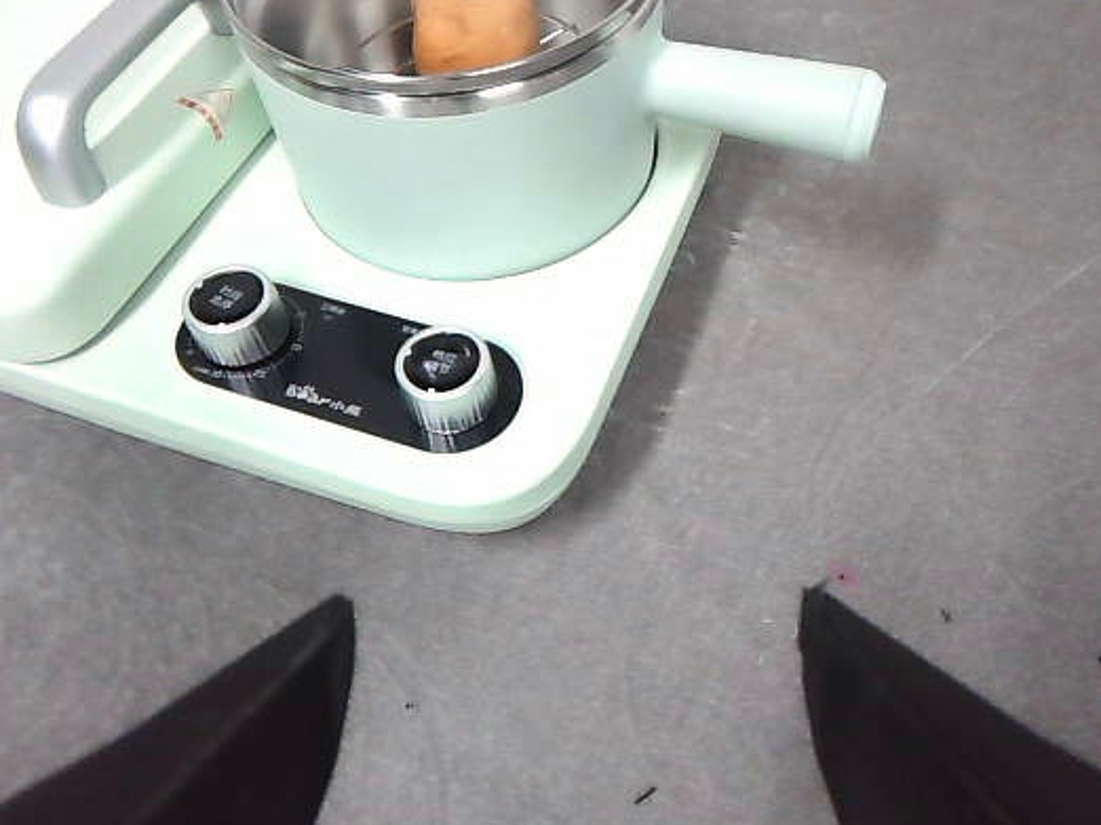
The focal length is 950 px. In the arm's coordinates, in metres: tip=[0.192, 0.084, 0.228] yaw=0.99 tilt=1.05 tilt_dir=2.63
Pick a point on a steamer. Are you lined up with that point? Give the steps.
Steamer: pixel (471, 159)
Where the gripper would land if it went straight down: below the image
Gap right in the image ≈ -0.045 m
Gap up in the image ≈ 0.210 m
Image right, in the arm's axes = (cos(yaw), sin(yaw)) = (cos(0.99), sin(0.99)) = (0.549, 0.836)
Image up, in the arm's axes = (-sin(yaw), cos(yaw)) = (-0.836, 0.549)
Move = gap right × image right + gap up × image up = -0.045 × (0.549, 0.836) + 0.210 × (-0.836, 0.549) = (-0.200, 0.078) m
Goal = tip + move = (0.192, 0.084) + (-0.200, 0.078) = (-0.008, 0.162) m
Length of the move = √((-0.200)² + 0.078²) = 0.215 m
Lined up (within 0.02 m)? 0.215 ≥ 0.02, so no
